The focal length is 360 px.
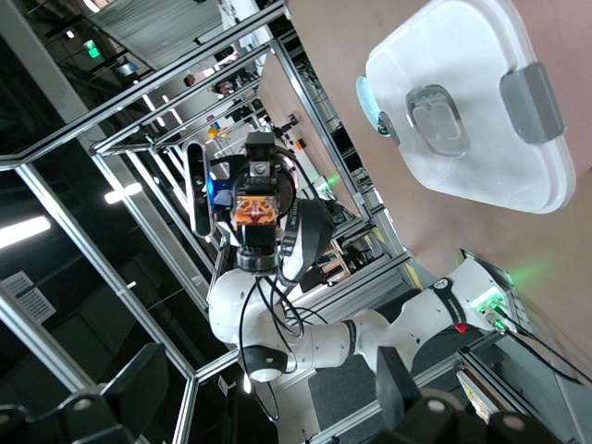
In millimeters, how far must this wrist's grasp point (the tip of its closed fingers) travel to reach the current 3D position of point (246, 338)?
637

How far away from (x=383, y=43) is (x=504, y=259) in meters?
0.599

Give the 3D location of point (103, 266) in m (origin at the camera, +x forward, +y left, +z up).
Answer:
(1.470, 0.807, -0.179)

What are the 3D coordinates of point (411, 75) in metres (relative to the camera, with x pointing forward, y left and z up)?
(0.450, -0.142, 0.187)

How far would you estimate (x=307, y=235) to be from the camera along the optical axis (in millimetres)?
573

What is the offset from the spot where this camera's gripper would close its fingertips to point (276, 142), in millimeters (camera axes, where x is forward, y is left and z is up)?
(237, 14, 150)

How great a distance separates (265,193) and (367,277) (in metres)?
1.396

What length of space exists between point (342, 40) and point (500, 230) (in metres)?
0.677

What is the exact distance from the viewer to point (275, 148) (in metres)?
0.361

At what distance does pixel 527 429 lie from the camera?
0.304 feet

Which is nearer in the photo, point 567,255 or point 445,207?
point 567,255

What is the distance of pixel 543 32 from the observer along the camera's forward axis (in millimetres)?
296

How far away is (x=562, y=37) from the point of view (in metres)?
0.302

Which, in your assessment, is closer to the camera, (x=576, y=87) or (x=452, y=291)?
(x=576, y=87)

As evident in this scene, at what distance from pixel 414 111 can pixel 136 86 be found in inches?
47.62

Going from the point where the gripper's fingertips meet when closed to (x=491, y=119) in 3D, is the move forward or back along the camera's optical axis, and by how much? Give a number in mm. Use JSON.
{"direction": "forward", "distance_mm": 192}

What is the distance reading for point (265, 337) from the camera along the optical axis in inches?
30.60

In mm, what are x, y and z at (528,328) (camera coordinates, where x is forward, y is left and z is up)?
(907, -589, -270)

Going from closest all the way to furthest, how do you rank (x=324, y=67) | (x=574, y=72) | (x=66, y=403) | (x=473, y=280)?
(x=66, y=403), (x=574, y=72), (x=473, y=280), (x=324, y=67)

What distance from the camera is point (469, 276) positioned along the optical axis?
3.117 feet

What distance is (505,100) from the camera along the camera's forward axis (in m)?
0.324

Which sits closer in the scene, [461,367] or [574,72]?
[574,72]

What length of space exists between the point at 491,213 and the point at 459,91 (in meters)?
0.480

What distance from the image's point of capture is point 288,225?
56.9 centimetres

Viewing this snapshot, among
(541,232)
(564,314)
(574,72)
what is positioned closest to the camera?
(574,72)

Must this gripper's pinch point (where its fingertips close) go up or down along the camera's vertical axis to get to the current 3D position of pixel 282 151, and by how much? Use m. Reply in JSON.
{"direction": "up", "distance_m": 0.142}

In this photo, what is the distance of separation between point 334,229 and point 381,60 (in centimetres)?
26.5
